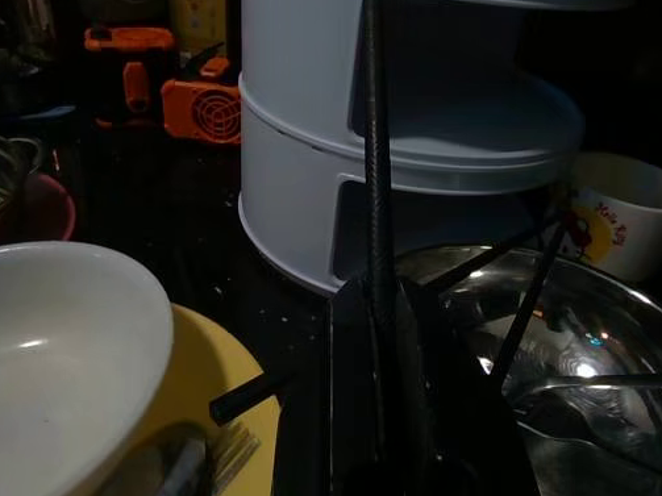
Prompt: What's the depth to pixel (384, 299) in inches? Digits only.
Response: 3.8

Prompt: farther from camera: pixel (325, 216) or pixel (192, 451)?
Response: pixel (325, 216)

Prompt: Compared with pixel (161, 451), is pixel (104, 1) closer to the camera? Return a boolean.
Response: false

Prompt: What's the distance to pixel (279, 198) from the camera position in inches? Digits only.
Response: 13.6

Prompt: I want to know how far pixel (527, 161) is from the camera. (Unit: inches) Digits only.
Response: 12.3

